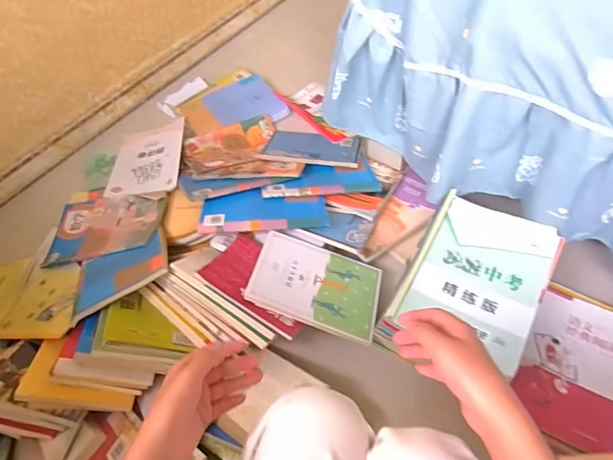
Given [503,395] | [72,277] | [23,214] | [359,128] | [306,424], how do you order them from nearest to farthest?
[503,395] → [306,424] → [72,277] → [359,128] → [23,214]

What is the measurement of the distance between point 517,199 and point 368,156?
0.374m

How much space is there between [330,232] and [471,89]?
362 mm

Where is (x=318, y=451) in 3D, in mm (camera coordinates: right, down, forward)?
(11, 191, 386)

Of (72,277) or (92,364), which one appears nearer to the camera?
(92,364)

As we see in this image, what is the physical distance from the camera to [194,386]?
15.91 inches

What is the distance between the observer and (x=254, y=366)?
0.481m

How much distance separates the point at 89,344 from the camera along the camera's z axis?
28.97 inches

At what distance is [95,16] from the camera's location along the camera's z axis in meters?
1.143

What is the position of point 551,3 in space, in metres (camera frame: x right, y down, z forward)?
(0.327, -0.302, 0.594)

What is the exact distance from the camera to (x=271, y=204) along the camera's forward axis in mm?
958

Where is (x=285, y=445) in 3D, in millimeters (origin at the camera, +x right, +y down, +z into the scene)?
(-19, 194, 401)

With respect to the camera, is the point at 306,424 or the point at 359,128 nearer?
the point at 306,424

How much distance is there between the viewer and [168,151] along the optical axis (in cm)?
115.4

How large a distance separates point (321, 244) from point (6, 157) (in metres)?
0.840

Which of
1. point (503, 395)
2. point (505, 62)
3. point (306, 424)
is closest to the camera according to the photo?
point (503, 395)

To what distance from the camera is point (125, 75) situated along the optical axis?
4.180 feet

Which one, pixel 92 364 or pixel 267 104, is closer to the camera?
pixel 92 364

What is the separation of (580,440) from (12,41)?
1375mm

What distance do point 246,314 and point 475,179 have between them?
51.3cm

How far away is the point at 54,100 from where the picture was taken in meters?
1.152

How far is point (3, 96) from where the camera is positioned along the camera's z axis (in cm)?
105.7

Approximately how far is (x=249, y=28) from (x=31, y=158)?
2.810 ft
